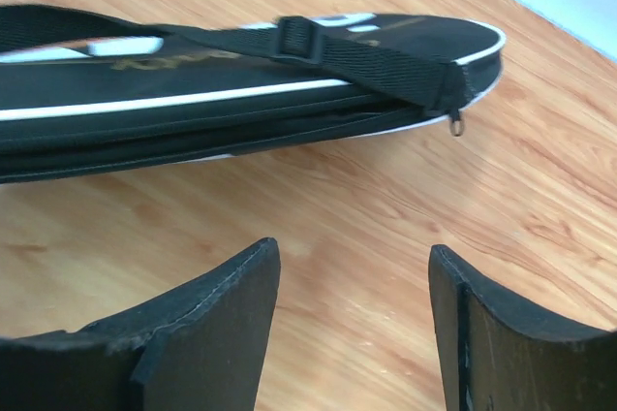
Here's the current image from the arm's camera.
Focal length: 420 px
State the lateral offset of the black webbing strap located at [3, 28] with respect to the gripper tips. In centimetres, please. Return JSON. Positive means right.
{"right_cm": -14.8}
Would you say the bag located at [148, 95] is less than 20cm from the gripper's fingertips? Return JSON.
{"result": true}
